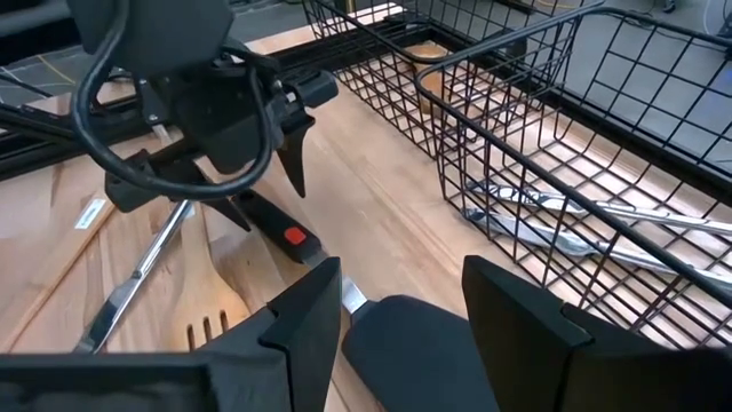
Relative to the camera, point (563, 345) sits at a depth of 6.0 centimeters.
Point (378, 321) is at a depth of 26.0 centimeters.
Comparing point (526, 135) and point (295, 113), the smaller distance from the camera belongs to point (295, 113).
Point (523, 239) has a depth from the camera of 30.8 centimeters.
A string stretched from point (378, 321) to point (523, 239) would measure 14.0 centimeters.
